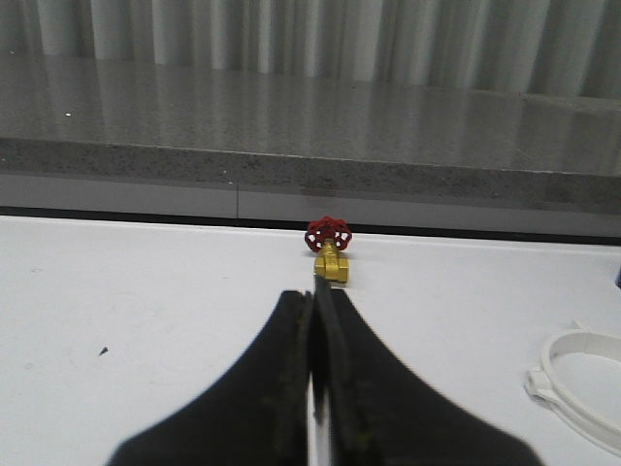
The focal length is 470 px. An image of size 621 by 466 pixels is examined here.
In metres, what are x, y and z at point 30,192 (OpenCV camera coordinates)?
(-0.334, -0.022, 0.572)

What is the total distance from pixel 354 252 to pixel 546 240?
0.854 feet

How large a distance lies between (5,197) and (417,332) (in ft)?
1.640

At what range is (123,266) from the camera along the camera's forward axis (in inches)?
19.30

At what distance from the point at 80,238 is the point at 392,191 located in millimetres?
362

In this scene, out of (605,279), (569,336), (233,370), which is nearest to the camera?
(233,370)

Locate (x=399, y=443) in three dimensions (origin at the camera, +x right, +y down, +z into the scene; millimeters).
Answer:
(11, 29, 59)

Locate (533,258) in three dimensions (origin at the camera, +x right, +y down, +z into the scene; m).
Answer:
(0.260, 0.055, 0.562)

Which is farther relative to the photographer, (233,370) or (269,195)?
(269,195)

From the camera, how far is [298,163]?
1.811ft

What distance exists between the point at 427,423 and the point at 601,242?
66.0 cm

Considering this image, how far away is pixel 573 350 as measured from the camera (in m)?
0.412

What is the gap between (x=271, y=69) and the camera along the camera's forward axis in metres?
1.007

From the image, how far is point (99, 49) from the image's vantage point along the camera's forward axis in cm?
104.8

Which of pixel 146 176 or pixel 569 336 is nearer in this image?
pixel 569 336

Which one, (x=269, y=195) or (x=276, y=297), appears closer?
(x=276, y=297)

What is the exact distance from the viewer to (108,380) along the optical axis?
35.0 cm

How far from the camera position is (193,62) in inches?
40.33

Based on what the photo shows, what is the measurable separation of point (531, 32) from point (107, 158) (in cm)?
89.6

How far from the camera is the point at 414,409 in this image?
6.8 cm

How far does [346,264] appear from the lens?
47.9cm

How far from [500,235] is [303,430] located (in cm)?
59.5

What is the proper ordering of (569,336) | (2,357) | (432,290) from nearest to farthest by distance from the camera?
(2,357), (569,336), (432,290)
